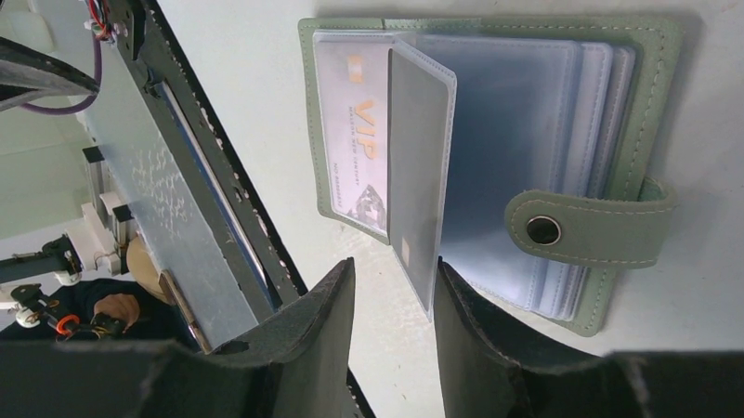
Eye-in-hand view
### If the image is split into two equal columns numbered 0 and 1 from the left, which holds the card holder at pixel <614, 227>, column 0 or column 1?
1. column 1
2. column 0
1.

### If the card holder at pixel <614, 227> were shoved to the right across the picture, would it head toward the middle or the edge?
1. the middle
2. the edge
2.

